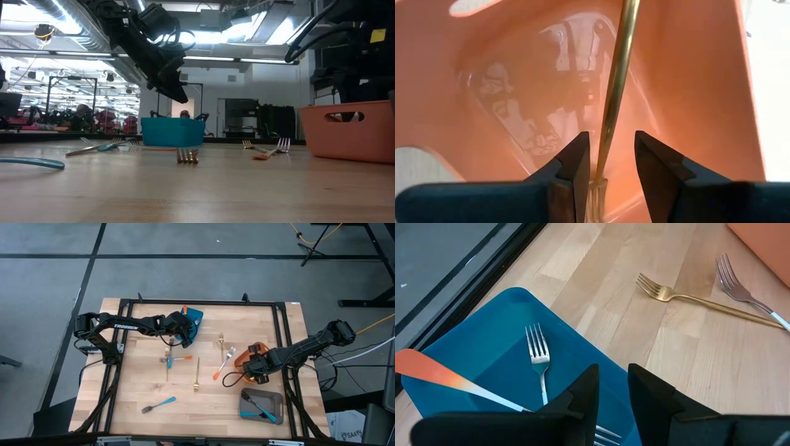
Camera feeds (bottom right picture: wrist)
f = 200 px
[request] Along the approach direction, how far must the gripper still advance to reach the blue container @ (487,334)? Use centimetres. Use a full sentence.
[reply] In the gripper's forward direction, the gap from the tips to the blue container @ (487,334) measures 10.2 cm.
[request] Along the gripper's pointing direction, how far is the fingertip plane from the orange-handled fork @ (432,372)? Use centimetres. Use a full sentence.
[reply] The axial distance from the jaws to the orange-handled fork @ (432,372) is 5.0 cm.
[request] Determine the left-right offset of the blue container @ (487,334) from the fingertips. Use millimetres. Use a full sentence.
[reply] Compared with the fingertips, the blue container @ (487,334) sits off to the side by 124 mm left.
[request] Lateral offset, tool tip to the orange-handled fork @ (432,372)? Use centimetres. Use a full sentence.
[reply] Centering the tool tip on the orange-handled fork @ (432,372) calls for a sideways translation of 14.8 cm left.
